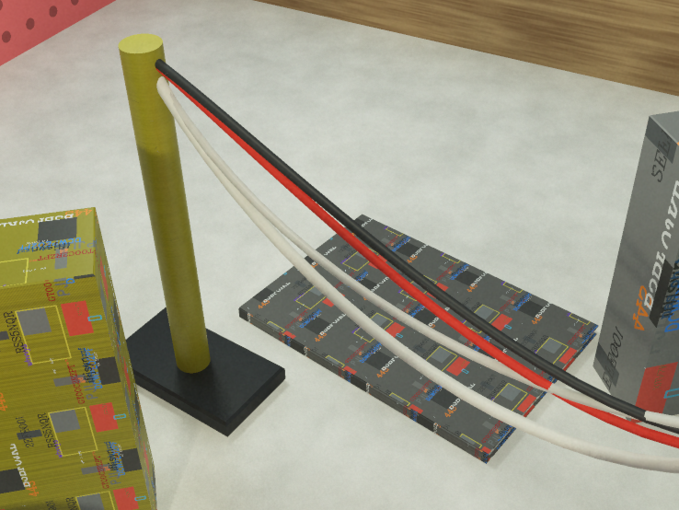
Question: Let me know the depth of the spot at pixel 21,9. (Unit: centimeters) Round it.
Answer: 108 centimetres

Question: From the camera's point of view, is the spot at pixel 81,254 or the spot at pixel 607,350 farther away?
Answer: the spot at pixel 607,350

Question: Find the depth of the book @ 389,376. (Unit: centimeters) Round it.
Answer: 67 centimetres

Question: How far away from the viewer does the spot at pixel 115,46 sit (centimeters)? Round it.
Answer: 111 centimetres

Question: So which is further, the spot at pixel 190,37 or the spot at pixel 519,366?
Answer: the spot at pixel 190,37

Question: Need depth of the spot at pixel 161,76 from the camera. (Unit: centimeters) Round it.
Answer: 52 centimetres

